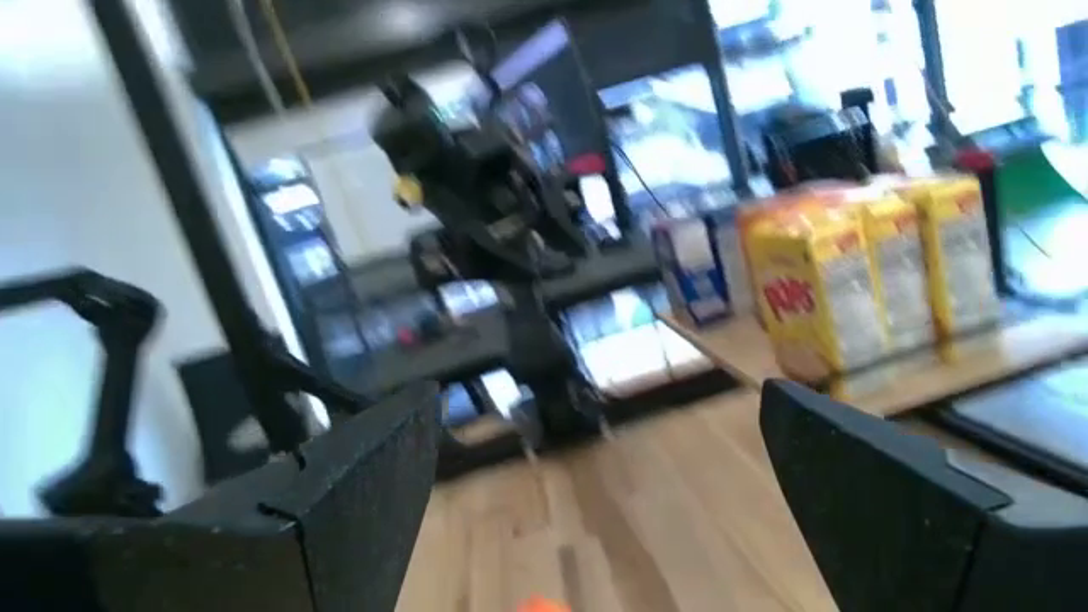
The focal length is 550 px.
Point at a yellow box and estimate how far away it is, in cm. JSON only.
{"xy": [810, 257], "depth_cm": 35.5}
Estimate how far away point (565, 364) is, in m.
0.75
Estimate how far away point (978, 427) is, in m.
0.53
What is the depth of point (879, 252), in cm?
36.5
